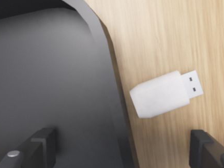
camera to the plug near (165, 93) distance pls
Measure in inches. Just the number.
5.3
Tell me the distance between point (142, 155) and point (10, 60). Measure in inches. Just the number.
3.8
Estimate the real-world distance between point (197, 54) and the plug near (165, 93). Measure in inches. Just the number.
1.2
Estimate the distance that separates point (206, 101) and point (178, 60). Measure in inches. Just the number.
1.2
